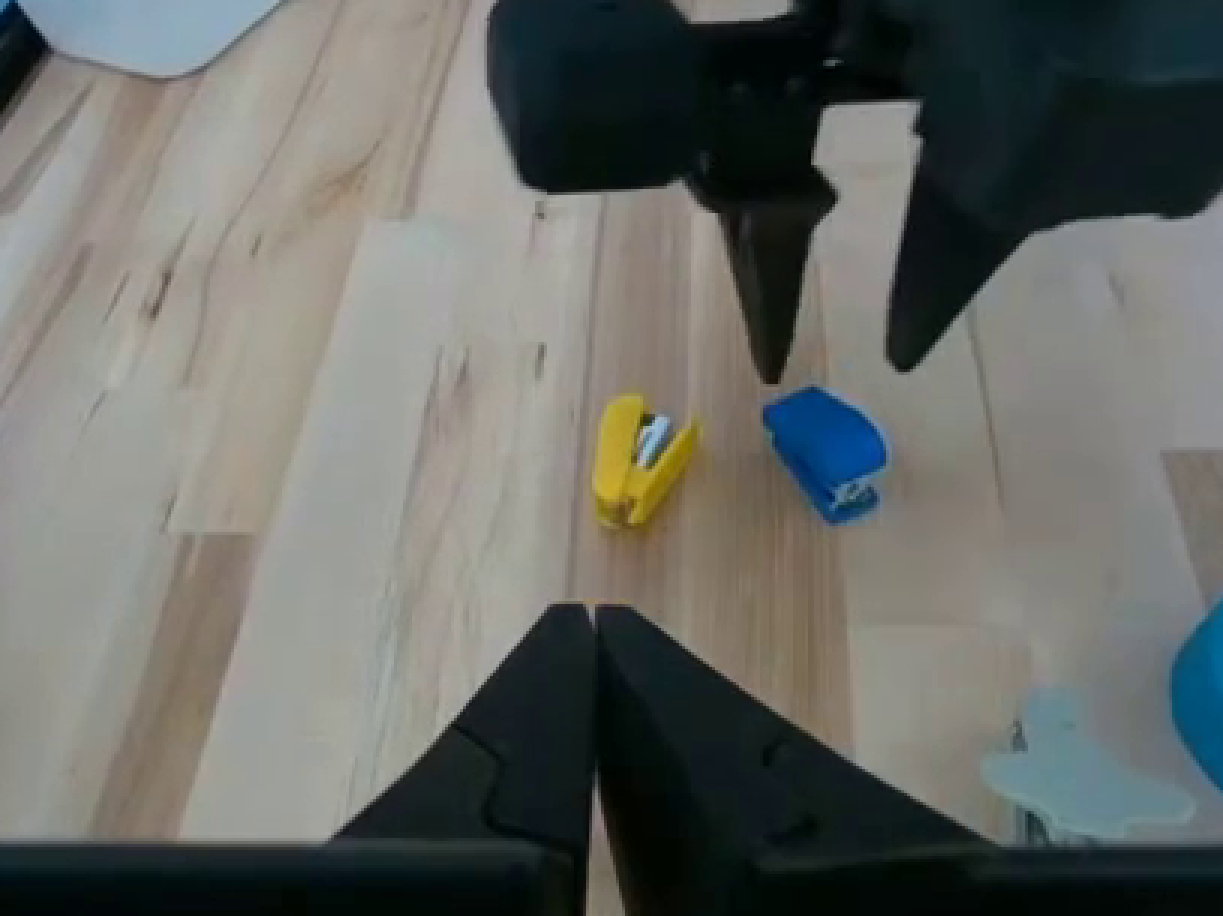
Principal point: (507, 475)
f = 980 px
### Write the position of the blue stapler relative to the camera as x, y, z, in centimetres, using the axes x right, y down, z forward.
(8.9, -0.6, 27.3)

